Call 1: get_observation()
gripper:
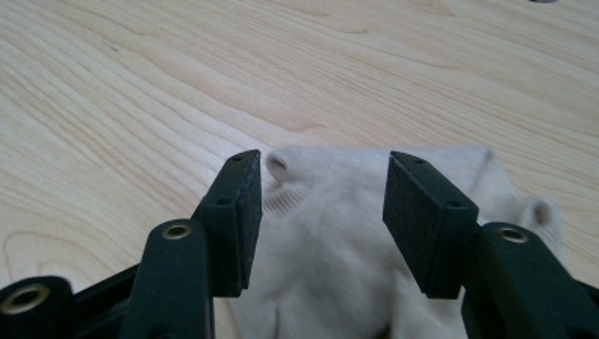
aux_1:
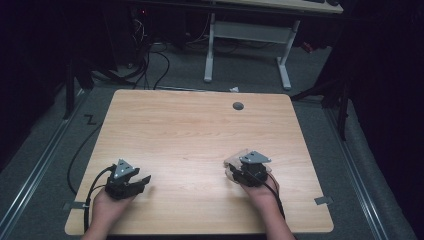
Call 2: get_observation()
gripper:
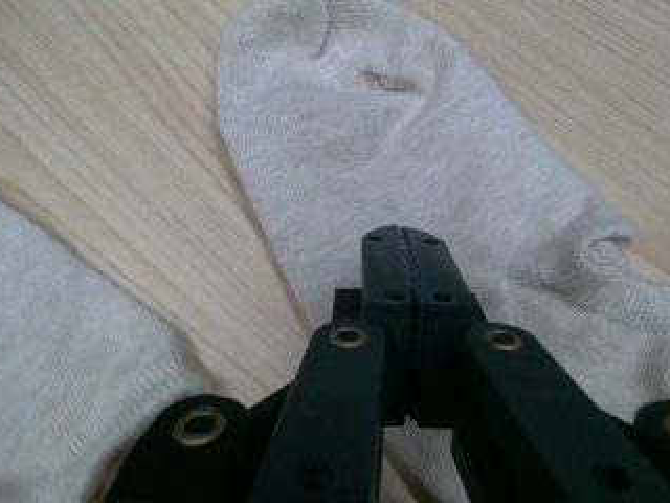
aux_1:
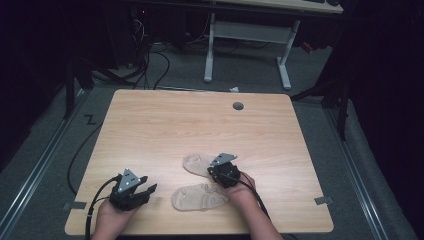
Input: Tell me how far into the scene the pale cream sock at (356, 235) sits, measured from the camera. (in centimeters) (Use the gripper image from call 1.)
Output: 12.6
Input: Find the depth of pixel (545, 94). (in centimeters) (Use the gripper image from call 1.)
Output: 21.0
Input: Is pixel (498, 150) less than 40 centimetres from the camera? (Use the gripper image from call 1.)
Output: yes
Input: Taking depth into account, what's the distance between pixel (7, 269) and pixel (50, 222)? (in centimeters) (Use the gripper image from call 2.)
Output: 1.6
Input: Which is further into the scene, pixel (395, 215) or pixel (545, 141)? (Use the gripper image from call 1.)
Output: pixel (545, 141)
